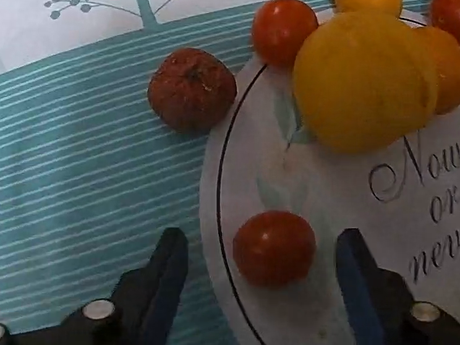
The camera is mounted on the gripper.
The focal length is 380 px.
Query: distance from camera to the big yellow citrus near 361,83?
Result: 115 millimeters
Query: Set the gripper width for the wrinkled dark red fruit near 192,90: how wide is it?
Result: 30 millimeters
Query: Give me the width of the small red tomato near 272,248, please.
Result: 29 millimeters
Query: Compare the round printed mat near 444,219 with the wrinkled dark red fruit near 192,90: which one is closer to the camera?
Result: the wrinkled dark red fruit
Query: Determine the distance from the wrinkled dark red fruit near 192,90 to the big yellow citrus near 361,83.
Result: 55 millimeters
